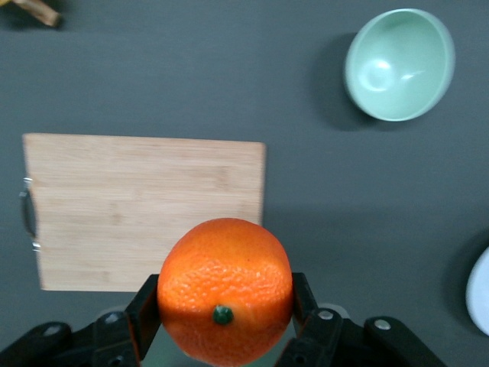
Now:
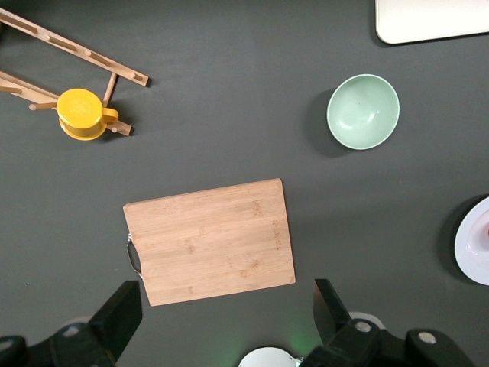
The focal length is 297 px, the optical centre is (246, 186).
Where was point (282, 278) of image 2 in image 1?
hidden
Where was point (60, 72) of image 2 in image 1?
out of view
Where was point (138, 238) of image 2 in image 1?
[41, 186]
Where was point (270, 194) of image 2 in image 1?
[245, 162]
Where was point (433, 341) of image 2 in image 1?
on the gripper
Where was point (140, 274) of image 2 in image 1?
[33, 241]
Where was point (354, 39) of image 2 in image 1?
out of view
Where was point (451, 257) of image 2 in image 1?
[461, 298]
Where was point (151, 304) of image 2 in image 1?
[44, 287]
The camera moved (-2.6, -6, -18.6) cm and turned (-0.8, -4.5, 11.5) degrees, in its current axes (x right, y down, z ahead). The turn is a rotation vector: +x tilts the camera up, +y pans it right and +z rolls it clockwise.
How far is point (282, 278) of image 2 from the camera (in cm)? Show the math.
In image 1: hidden, so can't triangulate
Estimated depth ≈ 65.7 cm
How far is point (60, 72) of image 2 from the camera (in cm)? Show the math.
In image 1: out of view, so can't triangulate
Estimated depth ≈ 56.2 cm
